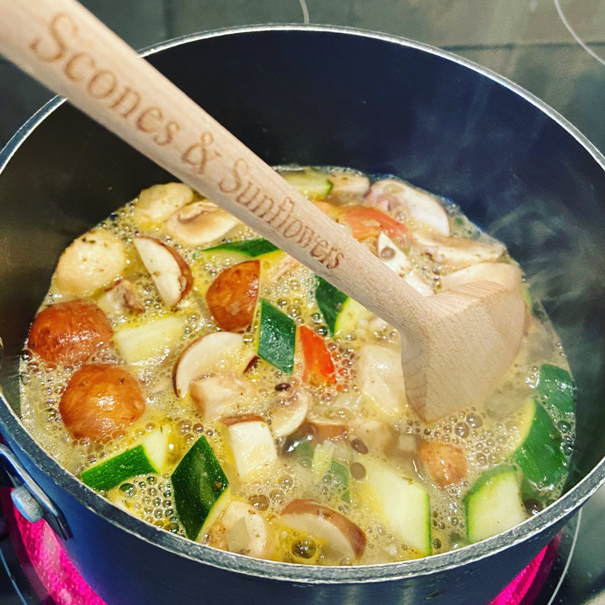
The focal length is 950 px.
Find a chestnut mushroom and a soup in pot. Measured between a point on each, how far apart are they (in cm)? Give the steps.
Chestnut mushroom: pixel (100, 401), depth: about 31.8 cm
Soup in pot: pixel (287, 382), depth: about 33.9 cm
Offset across the image: about 6.3 cm
Depth offset = 33.9 - 31.8 = 2.1 cm
Straight-line distance = sqrt(offset across the image^2 + depth offset^2) = sqrt(6.3^2 + 2.1^2) = 6.6 cm
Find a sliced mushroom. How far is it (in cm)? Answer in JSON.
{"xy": [457, 249], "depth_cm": 38.3}
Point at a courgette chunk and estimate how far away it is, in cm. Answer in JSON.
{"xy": [199, 488], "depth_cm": 30.4}
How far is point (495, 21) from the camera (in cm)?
45.5
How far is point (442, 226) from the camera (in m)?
0.395
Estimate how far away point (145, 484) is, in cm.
31.2
